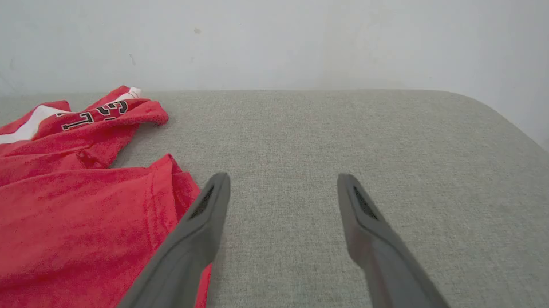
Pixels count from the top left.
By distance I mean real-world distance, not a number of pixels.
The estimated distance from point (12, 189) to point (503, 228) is 34.1 cm.
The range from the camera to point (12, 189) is 18.6 cm.
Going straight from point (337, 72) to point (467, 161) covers 31.4 cm.
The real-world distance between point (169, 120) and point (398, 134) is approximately 24.5 cm.
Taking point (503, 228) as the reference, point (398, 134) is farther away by 10.1 cm.
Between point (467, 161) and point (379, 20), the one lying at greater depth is point (379, 20).
